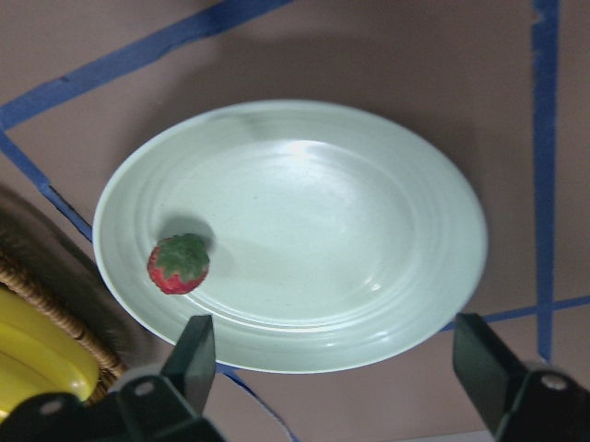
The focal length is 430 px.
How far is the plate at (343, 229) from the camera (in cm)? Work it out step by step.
True span ≈ 18.8 cm
Opposite edges: (93, 236), (486, 236)
Apparent span = 486 − 93 = 393 px
Depth = focal length × true span / apparent span = 430 × 18.8 / 393 = 20.6 cm
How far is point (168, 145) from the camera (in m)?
0.176
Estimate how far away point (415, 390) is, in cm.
36.1
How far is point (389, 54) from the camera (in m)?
0.170
